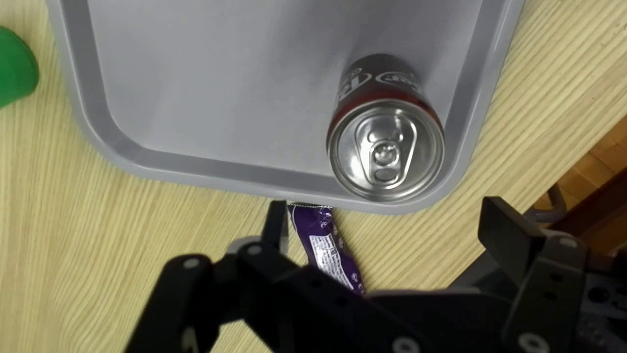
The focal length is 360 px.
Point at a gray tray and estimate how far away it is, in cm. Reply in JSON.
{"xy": [203, 76], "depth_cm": 26.9}
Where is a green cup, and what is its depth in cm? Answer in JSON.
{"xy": [18, 63], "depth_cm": 26.6}
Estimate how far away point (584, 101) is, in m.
0.248
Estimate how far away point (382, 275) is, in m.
0.345
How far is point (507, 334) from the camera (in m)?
0.070
